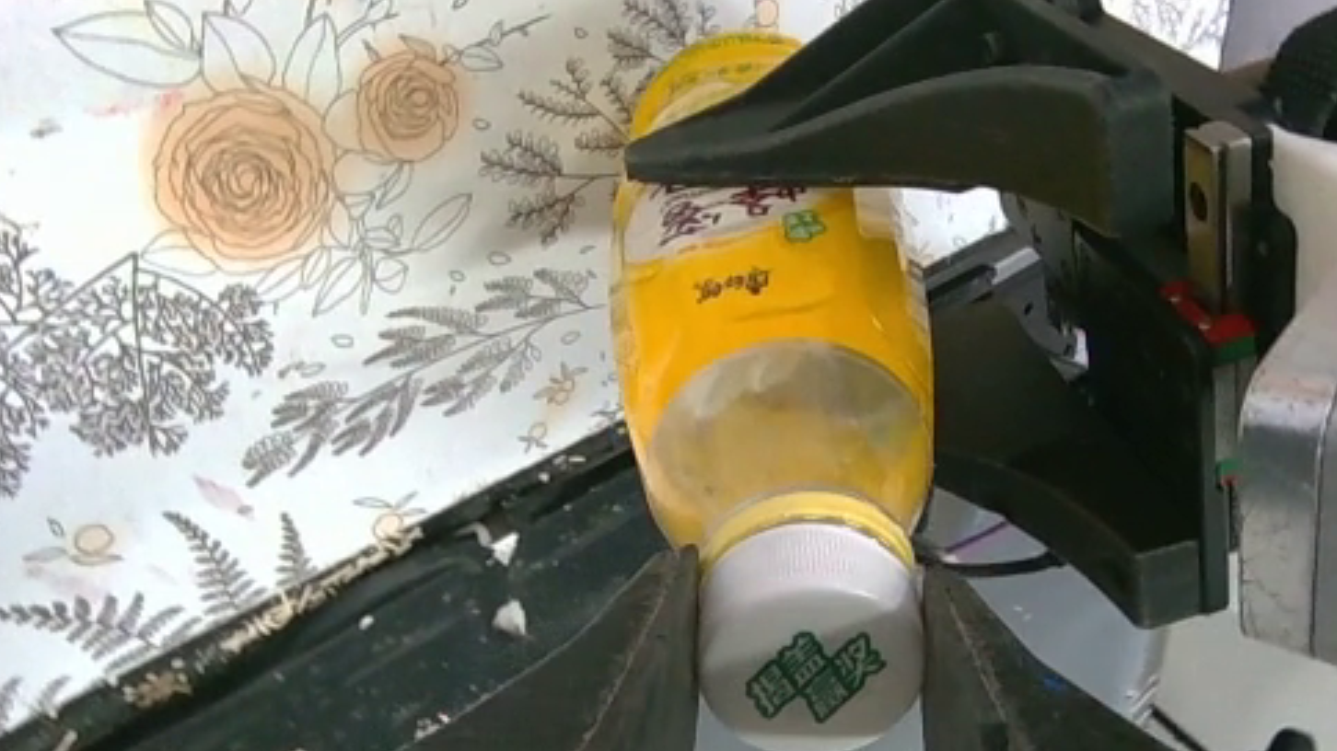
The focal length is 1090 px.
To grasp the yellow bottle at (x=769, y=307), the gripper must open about five centimetres.
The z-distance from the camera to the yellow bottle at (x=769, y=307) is eighteen centimetres.
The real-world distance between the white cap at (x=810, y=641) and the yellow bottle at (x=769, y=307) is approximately seven centimetres.
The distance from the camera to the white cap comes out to thirteen centimetres.
